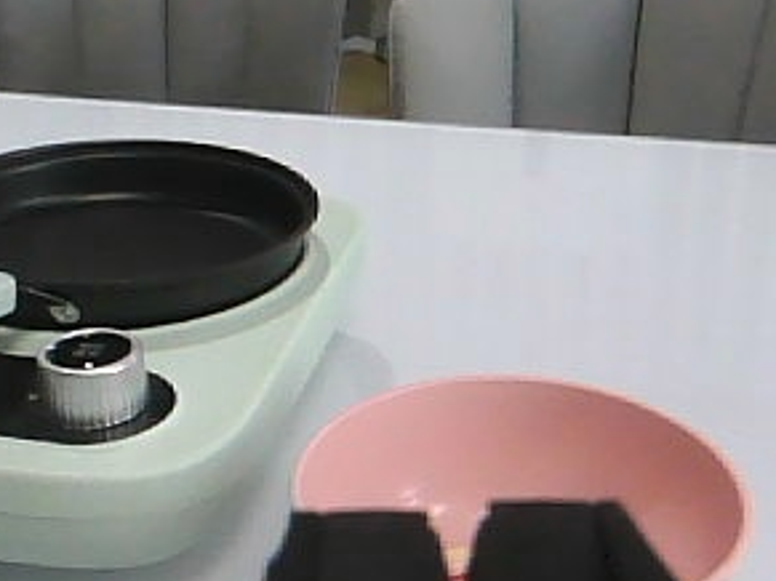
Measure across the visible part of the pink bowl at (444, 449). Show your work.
Physical size: about 13.2 cm
Opposite edges: (298, 469), (748, 494)
Size in pixels = sqrt((748 - 298)^2 + (494 - 469)^2) = 451 px
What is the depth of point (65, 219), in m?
0.569
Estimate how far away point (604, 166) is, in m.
0.851
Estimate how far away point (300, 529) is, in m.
0.111
